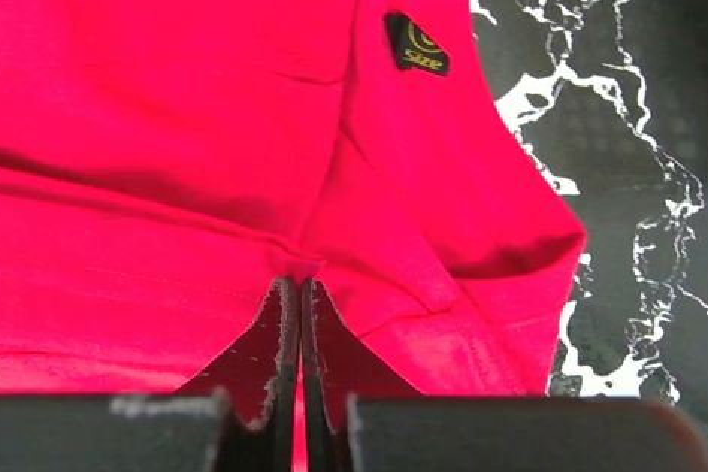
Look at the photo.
(1) Which side of the image has the red cloth at <118, 73> in it, right or left?
A: right
B: left
Solution: B: left
(2) Would the part of the red cloth at <118, 73> survive a crop that discards the left half of the image?
A: yes
B: no
Solution: B: no
